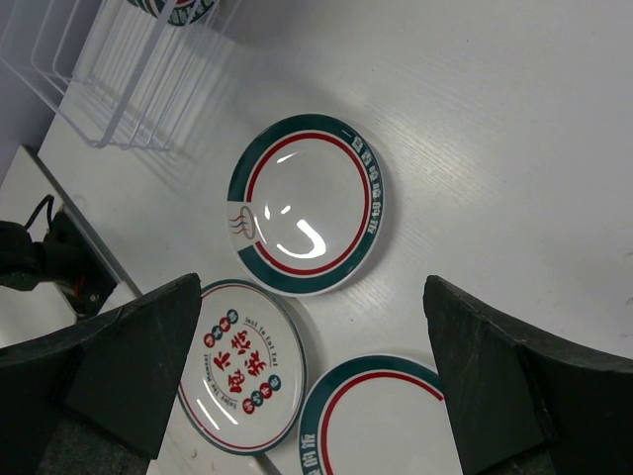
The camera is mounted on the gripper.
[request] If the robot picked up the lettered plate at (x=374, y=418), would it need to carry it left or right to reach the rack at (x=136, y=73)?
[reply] left
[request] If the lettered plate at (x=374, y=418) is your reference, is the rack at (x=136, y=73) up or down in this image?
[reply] up
